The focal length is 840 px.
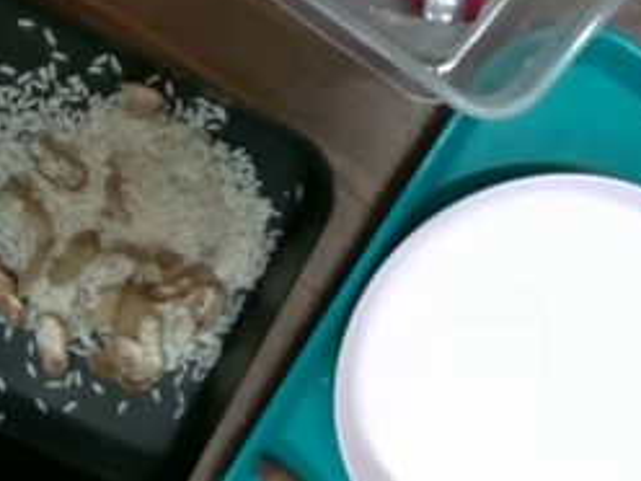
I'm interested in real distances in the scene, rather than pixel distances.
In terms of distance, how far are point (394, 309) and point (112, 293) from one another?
116mm

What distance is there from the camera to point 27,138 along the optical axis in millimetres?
342

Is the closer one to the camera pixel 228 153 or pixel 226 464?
pixel 228 153

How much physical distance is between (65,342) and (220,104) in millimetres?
118

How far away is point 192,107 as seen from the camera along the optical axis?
1.120 ft

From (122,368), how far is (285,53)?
14.8cm

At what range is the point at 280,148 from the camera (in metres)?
0.347

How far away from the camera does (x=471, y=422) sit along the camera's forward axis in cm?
36.9

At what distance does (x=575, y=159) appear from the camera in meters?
0.351

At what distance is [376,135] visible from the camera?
0.350 meters

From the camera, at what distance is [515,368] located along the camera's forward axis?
14.31 inches

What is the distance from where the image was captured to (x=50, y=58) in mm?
338

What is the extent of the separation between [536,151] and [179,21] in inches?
6.18

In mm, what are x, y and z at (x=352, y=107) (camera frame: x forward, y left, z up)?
(347, -14, 56)

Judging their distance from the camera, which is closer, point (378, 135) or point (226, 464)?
point (378, 135)

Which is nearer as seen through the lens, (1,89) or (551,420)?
(1,89)

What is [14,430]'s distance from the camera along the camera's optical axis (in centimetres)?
37.0

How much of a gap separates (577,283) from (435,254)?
64 millimetres

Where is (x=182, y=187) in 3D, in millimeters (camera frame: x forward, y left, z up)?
(345, 55, 22)

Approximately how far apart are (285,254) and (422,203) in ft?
0.201

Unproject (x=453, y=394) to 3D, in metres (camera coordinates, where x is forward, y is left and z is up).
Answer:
(0.366, -0.058, -0.066)
